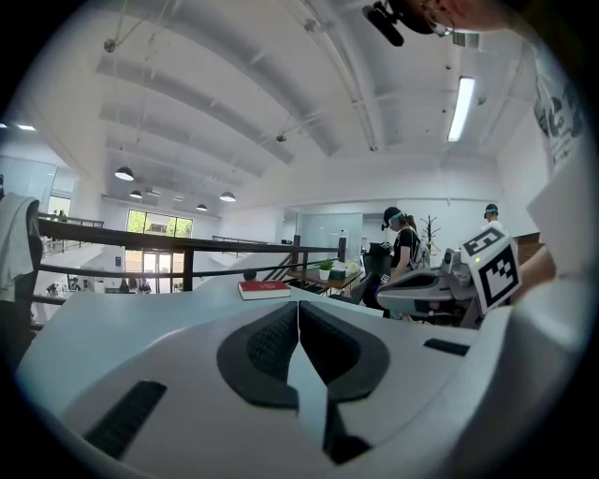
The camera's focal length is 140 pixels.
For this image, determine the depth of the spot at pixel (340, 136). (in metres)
2.99 meters
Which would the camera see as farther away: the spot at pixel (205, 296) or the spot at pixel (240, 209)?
the spot at pixel (240, 209)
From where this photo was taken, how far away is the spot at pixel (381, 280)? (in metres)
1.42 meters
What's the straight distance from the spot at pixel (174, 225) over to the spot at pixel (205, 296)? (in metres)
6.08 meters
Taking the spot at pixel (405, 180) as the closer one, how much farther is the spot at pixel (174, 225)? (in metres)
2.02 meters
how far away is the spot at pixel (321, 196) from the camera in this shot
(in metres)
3.82 meters
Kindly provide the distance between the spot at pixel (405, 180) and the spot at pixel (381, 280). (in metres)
2.58 meters
